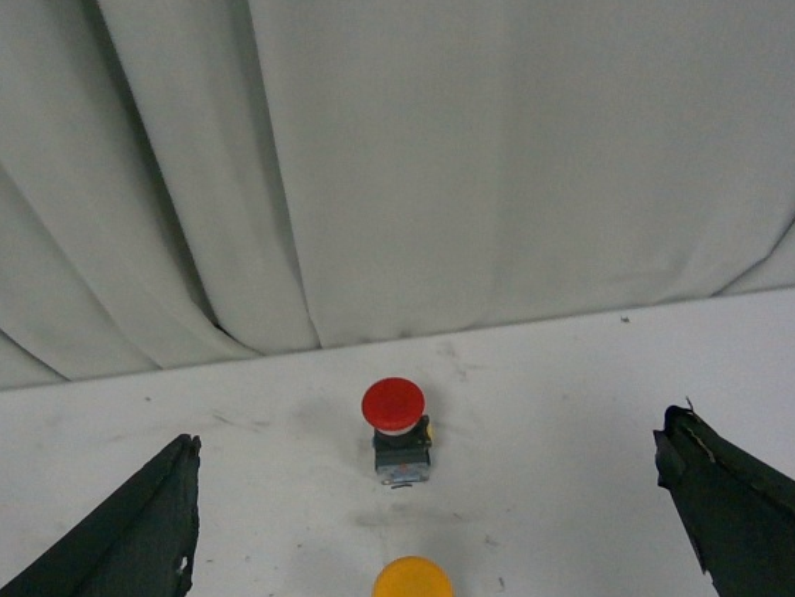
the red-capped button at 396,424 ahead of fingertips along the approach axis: 18 cm.
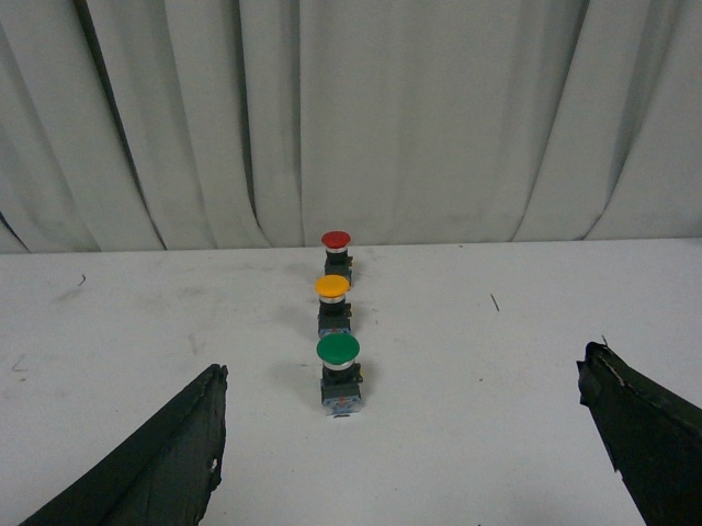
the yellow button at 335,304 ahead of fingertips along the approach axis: 31 cm.
